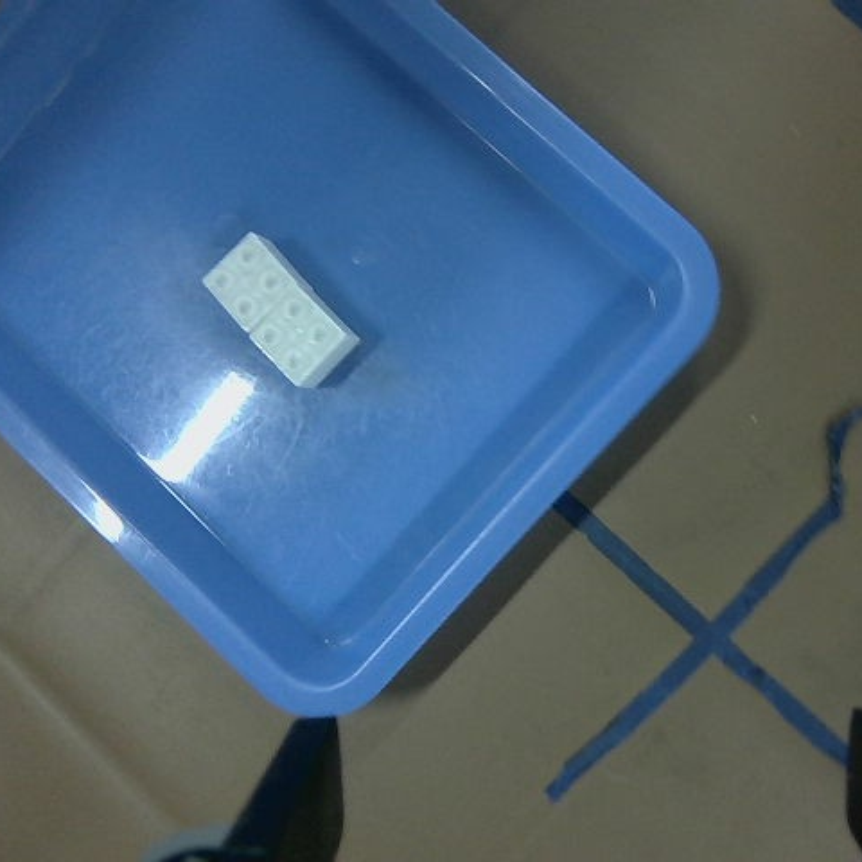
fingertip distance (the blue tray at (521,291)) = 241 millimetres
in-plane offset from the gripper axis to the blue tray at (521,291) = 15 millimetres to the left and 95 millimetres up
